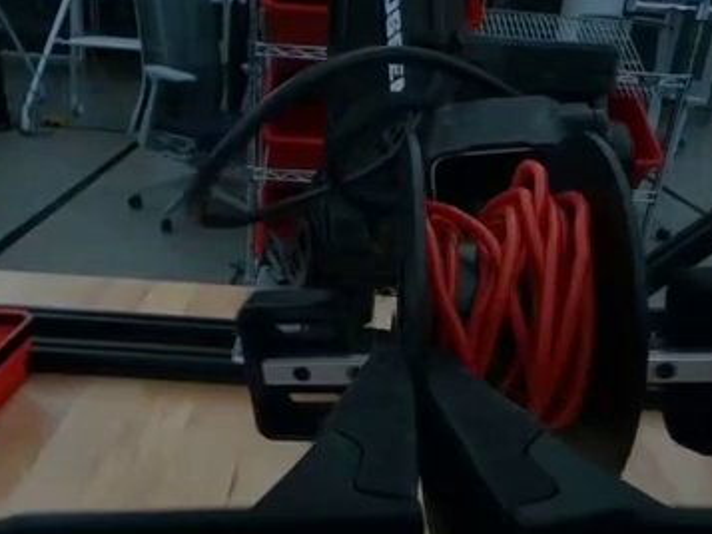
estimated 3D distance, the surface at (252, 355) to the surface at (156, 192): 3.269 meters
the surface at (669, 218) / the surface at (200, 295) distance: 3.191 meters
the surface at (258, 64) camera depth: 1.704 meters
the surface at (669, 218) depth: 3.286 meters
the surface at (607, 264) camera distance: 0.139 meters
range to the surface at (252, 355): 0.226 meters
the surface at (200, 295) depth from viewpoint: 0.642 meters
camera-to-surface at (683, 345) distance: 0.208 meters
